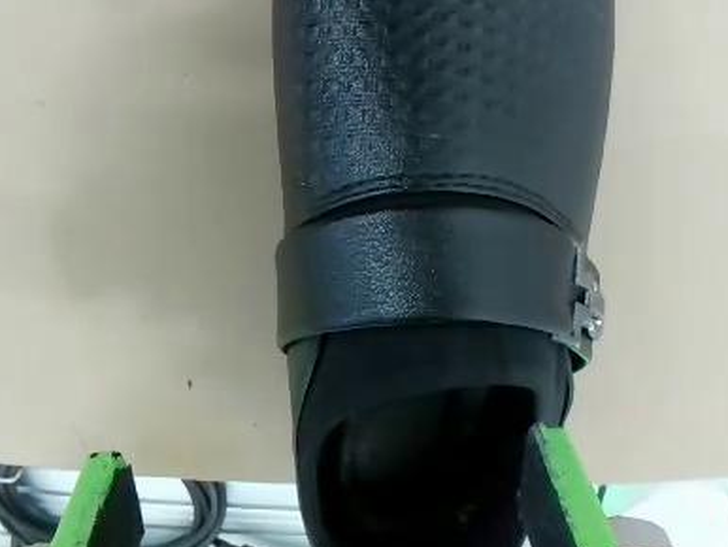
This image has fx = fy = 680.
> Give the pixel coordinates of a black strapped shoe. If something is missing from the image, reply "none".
(442, 174)
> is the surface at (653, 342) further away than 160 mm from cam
Yes.
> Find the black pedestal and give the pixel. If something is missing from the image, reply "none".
none
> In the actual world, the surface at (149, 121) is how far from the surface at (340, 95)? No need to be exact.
82 mm.
